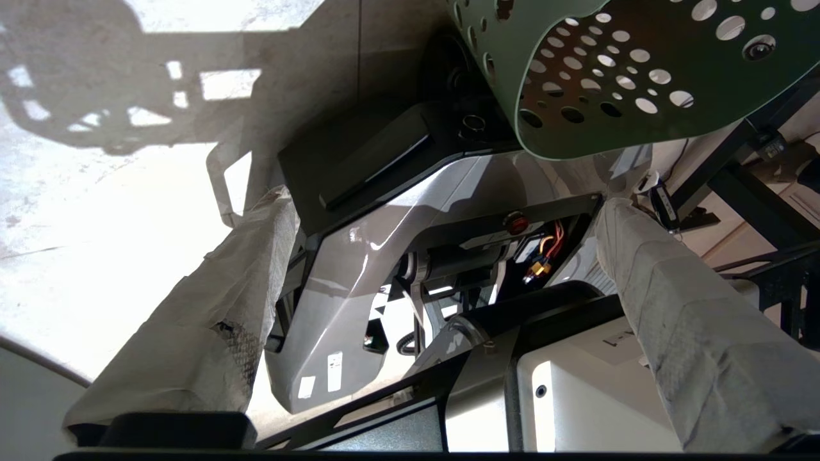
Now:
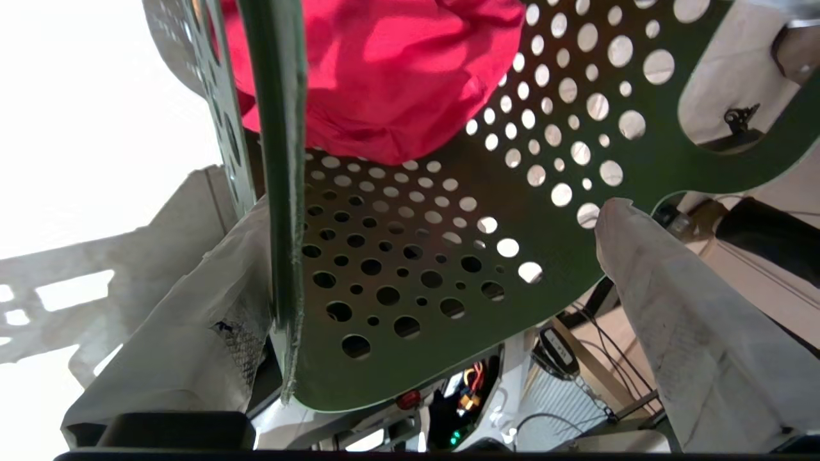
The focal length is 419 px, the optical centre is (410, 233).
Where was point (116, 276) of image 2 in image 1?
[261, 78]
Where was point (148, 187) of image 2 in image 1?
out of view
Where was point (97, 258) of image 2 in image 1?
[251, 53]
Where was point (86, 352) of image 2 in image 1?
[222, 151]
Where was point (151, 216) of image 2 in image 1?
[304, 17]
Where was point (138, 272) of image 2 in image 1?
[279, 77]
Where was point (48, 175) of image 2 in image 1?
out of view
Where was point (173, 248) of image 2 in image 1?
[314, 60]
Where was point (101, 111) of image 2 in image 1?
out of view
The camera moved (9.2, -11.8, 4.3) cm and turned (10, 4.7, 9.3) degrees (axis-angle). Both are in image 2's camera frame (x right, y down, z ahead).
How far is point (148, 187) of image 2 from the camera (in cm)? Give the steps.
In image 1: out of view, so can't triangulate
Depth ≈ 44.5 cm
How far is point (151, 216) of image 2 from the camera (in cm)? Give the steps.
In image 1: (304, 17)
Lens distortion: small
With the camera's turn undone = (304, 17) rotated by (-10, -4.7, -9.3) degrees = (248, 119)
Disparity in x = 248 − 151 = 97 px
Pixels from centre = 248 − 410 = -162 px
Depth = (focal length × move right − pixels from centre × move ahead) / disparity = (419 × 9.2 − (-162) × 4.3) / 97 = (3854.8 − (-696.6)) / 97 = 4551.4 / 97 = 46.9 cm
